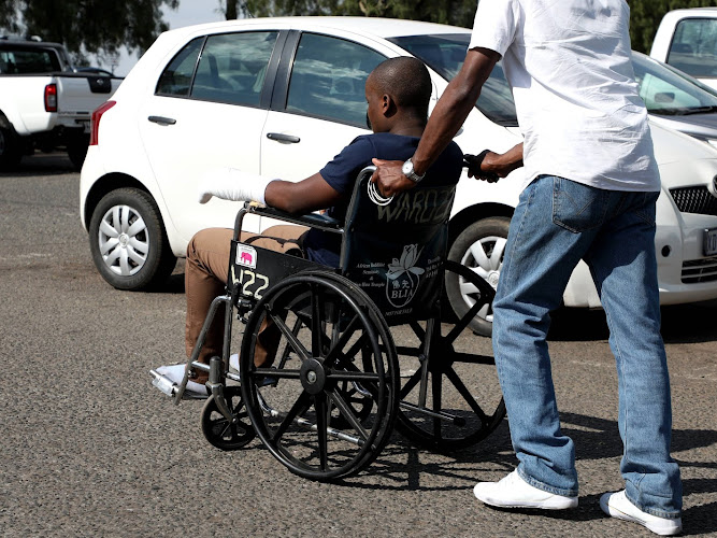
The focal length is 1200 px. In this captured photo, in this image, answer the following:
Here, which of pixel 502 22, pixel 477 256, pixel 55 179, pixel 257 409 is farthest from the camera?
pixel 55 179

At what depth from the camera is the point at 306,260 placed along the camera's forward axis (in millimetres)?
3922

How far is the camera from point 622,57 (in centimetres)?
350

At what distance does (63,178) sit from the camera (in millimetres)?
16068

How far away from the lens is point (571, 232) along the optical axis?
137 inches

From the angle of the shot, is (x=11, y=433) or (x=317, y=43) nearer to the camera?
(x=11, y=433)

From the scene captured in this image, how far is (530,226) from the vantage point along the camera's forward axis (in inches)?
138

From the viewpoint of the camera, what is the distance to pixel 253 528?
11.6ft

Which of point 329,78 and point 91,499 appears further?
point 329,78

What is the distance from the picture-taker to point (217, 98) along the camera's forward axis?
698 centimetres

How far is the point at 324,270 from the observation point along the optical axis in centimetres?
380

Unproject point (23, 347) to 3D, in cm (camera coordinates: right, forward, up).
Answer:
(-164, 589, -38)

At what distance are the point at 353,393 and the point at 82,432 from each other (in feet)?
3.41

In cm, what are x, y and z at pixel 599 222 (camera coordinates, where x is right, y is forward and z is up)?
(70, 349, 14)

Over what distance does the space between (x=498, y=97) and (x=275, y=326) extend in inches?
108

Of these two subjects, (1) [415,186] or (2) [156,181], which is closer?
(1) [415,186]

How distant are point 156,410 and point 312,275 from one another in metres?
1.35

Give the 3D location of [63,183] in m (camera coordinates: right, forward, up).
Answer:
(-3.71, 15.14, 1.08)

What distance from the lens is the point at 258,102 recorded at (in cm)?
679

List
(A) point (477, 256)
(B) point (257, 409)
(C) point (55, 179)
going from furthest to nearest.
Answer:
(C) point (55, 179) → (A) point (477, 256) → (B) point (257, 409)

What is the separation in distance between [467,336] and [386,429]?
2.71 meters

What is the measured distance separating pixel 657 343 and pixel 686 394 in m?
1.81

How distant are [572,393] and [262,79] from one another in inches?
107
